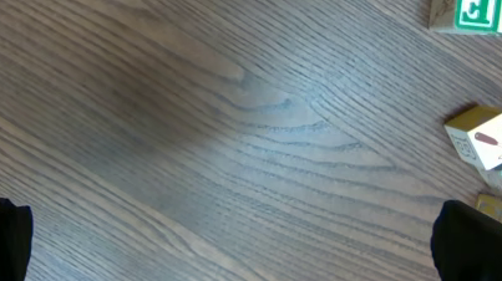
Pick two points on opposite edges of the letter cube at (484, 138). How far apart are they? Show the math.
Physical size ~ 4.2 cm
Endpoints: (470, 109), (498, 165)
Size in the image = sqrt((498 - 470)**2 + (165 - 109)**2) = 63 px
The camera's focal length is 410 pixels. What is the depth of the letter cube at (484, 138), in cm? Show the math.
Depth = focal length * physical size / size in the image = 410 * 4.2 / 63 = 27.3 cm
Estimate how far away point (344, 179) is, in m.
0.302
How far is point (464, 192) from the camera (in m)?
0.305
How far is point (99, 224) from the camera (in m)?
0.301
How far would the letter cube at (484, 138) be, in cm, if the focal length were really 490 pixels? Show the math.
Depth = focal length * physical size / size in the image = 490 * 4.2 / 63 = 32.7 cm
